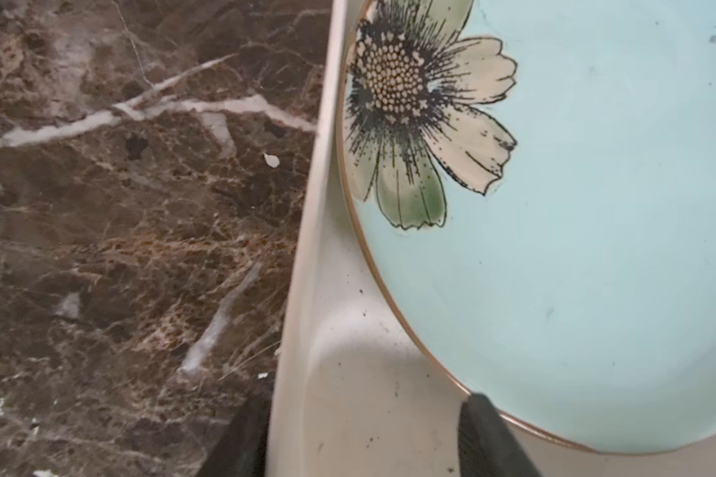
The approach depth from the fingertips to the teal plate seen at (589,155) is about 0.093 m.
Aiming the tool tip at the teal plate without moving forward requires 0.090 m to the right and 0.019 m up.
